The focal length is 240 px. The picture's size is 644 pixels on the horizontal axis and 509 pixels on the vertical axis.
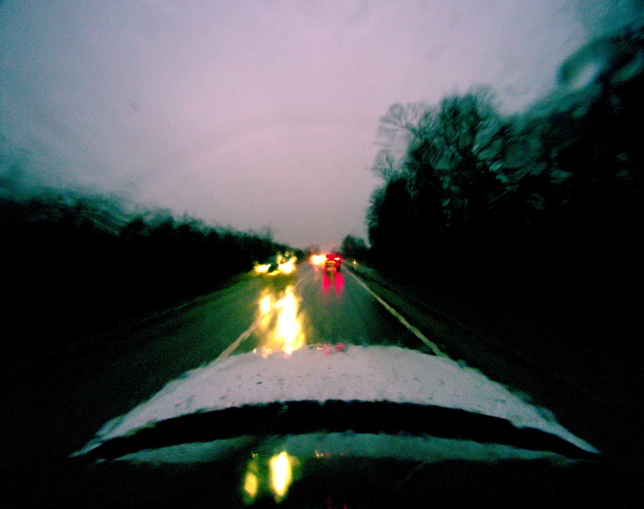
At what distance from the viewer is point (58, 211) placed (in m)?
8.66

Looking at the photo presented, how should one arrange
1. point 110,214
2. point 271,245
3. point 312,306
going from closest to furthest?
1. point 312,306
2. point 110,214
3. point 271,245

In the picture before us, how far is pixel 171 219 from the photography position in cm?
2667

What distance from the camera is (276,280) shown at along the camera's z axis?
1559 cm

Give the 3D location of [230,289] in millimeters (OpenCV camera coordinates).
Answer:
(-4881, 1848, 12267)

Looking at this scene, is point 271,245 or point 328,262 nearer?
point 328,262

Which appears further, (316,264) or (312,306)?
(316,264)

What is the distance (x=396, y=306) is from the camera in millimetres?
7073

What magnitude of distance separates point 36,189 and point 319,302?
22345 mm

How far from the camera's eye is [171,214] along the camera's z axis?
1135 inches

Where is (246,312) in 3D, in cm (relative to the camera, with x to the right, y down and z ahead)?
(-222, 162, 669)

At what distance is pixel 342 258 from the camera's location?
71.5 feet

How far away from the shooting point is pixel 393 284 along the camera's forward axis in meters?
13.2

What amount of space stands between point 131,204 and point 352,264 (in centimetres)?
2271

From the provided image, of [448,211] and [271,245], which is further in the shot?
[271,245]

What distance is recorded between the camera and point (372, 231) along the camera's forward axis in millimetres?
32965

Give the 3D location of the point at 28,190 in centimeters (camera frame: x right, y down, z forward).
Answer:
(-2000, -414, 1619)

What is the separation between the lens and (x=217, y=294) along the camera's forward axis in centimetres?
1059

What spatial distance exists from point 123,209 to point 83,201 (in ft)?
9.29

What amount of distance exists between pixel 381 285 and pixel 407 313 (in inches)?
225

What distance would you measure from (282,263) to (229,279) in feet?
29.2

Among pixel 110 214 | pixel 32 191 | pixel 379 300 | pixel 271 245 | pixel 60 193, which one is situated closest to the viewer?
pixel 379 300

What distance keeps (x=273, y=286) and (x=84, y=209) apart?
18121mm
